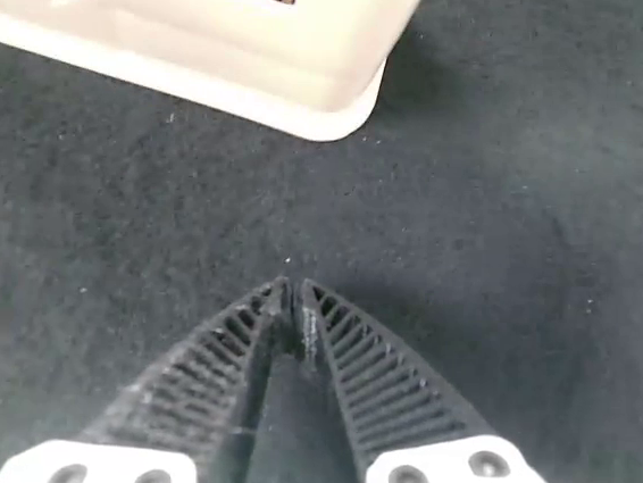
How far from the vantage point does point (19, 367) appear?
0.444 feet

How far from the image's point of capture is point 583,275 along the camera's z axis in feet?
0.535

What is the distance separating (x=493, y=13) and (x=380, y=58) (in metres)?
0.081

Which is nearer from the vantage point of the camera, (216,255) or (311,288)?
(311,288)

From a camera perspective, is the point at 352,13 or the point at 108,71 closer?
the point at 352,13

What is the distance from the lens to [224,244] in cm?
14.8

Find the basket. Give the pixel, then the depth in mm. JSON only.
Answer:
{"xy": [312, 85], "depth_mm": 130}

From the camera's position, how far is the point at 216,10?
10.8 cm

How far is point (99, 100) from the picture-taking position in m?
0.148

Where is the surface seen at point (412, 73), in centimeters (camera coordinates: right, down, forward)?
(3.0, -5.4, 16.5)

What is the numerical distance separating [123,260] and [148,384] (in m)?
0.060

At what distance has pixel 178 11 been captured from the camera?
113mm

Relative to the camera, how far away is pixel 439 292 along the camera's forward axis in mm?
155

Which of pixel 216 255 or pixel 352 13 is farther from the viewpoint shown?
pixel 216 255

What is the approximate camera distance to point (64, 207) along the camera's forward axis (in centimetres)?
14.3

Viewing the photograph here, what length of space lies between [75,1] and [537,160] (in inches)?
5.52

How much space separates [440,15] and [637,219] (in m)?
0.094

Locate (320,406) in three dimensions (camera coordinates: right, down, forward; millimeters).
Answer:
(0, 44, 141)
